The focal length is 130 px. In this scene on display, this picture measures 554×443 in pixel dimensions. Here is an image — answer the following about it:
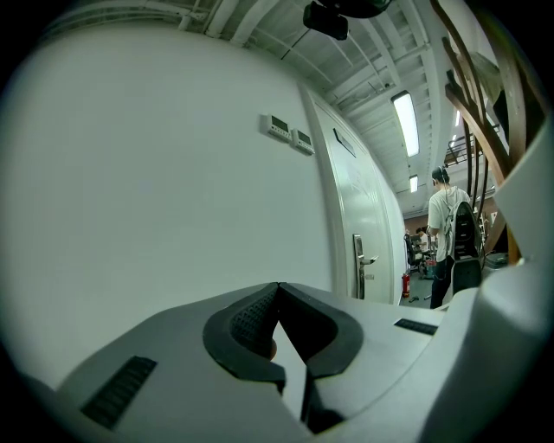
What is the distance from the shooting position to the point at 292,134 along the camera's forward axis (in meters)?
0.419

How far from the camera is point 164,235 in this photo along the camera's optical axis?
16.4 centimetres

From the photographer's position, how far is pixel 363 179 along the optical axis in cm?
86.6

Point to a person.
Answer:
(439, 213)

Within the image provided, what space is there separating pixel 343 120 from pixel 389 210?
1.245m

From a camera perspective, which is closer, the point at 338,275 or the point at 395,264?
the point at 338,275

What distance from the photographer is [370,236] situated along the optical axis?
2.354 ft

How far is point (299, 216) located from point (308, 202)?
69 mm

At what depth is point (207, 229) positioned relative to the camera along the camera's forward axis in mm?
207

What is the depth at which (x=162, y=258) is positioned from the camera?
15.6 cm

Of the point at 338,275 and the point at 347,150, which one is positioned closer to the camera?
the point at 338,275

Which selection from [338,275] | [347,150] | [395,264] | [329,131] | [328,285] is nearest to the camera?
[328,285]

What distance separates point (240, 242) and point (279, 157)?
0.857ft

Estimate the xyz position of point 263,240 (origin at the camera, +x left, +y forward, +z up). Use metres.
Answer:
(0.028, 0.267, -0.043)

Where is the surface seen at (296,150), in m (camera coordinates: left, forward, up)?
(-0.066, 0.409, 0.239)

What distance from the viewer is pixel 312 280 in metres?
0.328

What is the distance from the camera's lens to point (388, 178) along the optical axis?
2451 mm

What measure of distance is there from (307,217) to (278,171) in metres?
0.151
